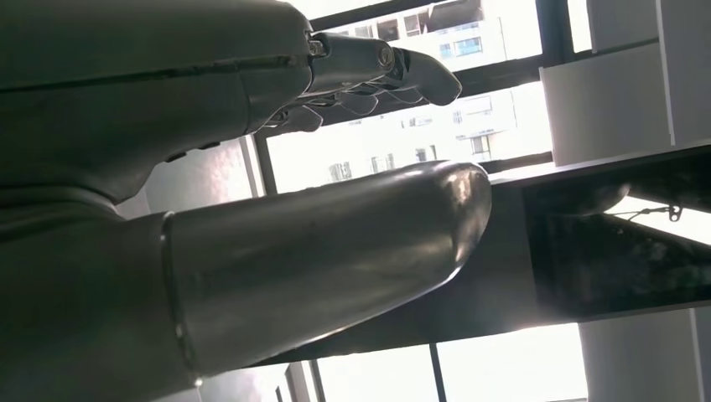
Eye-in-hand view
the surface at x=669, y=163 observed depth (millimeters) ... 302
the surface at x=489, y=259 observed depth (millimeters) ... 324
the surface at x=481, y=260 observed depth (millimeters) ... 325
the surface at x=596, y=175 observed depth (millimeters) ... 309
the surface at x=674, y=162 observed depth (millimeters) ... 302
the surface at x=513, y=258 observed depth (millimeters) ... 322
